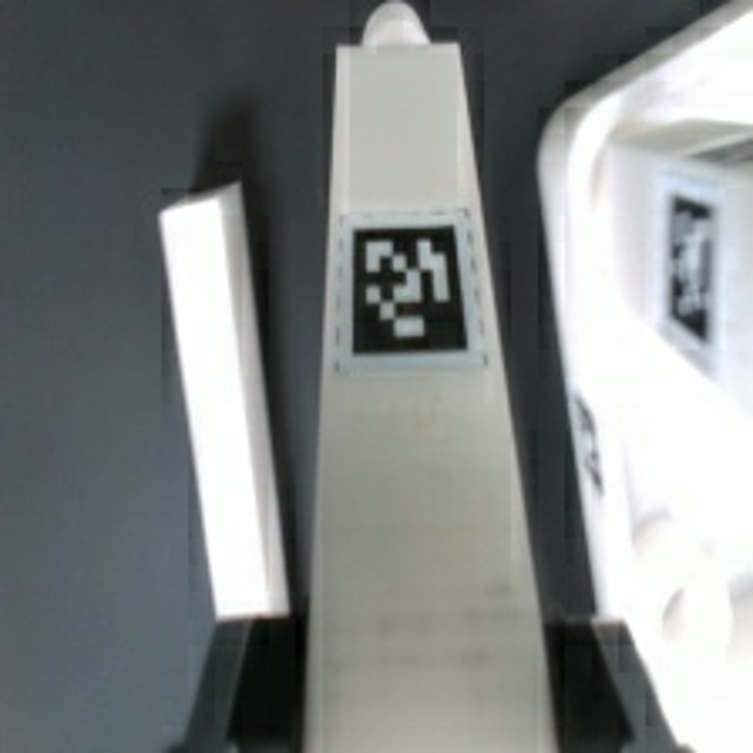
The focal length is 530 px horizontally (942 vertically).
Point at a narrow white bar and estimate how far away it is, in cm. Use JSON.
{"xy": [220, 405], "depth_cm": 19.9}
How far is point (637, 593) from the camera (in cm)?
21.9
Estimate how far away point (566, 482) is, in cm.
23.7
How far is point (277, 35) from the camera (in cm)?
20.6
